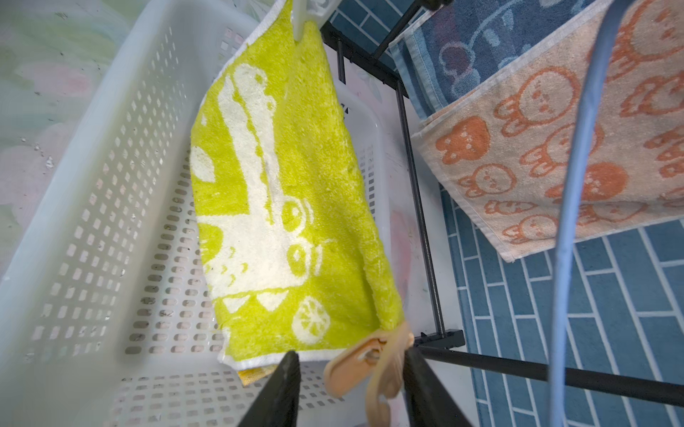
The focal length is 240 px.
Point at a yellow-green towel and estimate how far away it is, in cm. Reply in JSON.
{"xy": [298, 272], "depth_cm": 20.6}
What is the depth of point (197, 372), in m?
0.214
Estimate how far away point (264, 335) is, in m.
0.199
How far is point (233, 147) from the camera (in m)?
0.217
